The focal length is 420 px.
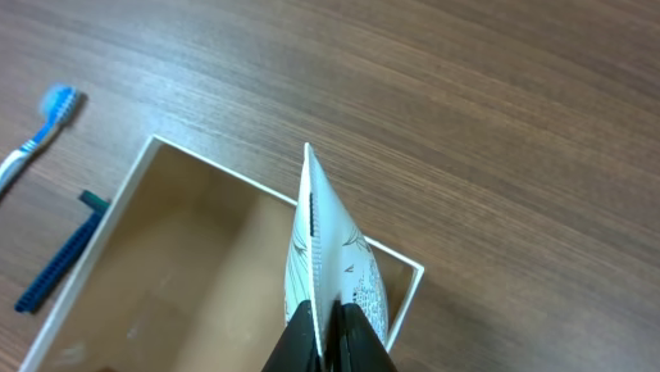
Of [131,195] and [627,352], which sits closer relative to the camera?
[131,195]

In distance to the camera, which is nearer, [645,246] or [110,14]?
[645,246]

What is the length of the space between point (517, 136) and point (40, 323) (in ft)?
1.403

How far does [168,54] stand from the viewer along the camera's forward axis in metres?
0.381

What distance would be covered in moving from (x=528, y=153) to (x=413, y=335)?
0.571 feet

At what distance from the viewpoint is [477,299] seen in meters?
0.325

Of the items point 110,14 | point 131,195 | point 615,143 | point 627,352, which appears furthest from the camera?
point 110,14

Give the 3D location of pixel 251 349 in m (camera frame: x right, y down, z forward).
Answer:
(-0.061, 0.129, 0.334)

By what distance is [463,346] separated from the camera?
0.321m

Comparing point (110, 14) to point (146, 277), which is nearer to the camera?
point (146, 277)

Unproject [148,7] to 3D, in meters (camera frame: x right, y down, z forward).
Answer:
(-0.173, -0.171, 0.390)

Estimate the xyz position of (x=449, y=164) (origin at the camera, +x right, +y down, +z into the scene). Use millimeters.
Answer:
(99, -18, 343)

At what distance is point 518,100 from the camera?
13.57 inches

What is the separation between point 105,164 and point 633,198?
1.458 feet

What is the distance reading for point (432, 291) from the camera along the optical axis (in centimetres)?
32.9

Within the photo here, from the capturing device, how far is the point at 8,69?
1.292ft

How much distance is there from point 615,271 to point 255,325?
285mm

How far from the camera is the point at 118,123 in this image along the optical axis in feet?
1.230

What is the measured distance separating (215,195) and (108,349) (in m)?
0.142

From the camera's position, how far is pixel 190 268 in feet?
1.141

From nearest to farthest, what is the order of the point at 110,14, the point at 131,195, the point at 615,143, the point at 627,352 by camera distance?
the point at 131,195 < the point at 627,352 < the point at 615,143 < the point at 110,14

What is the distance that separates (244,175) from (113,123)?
13.2 cm

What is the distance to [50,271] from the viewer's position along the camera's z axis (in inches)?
13.79
